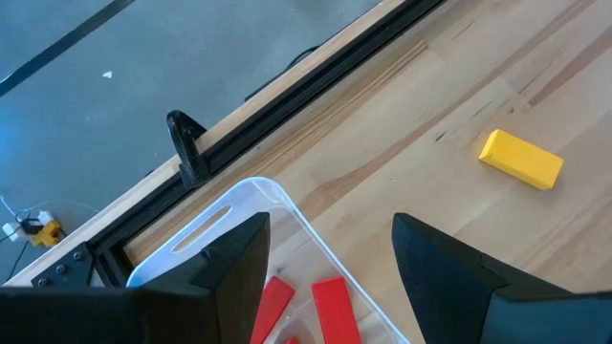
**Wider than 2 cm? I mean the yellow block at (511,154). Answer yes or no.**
Yes

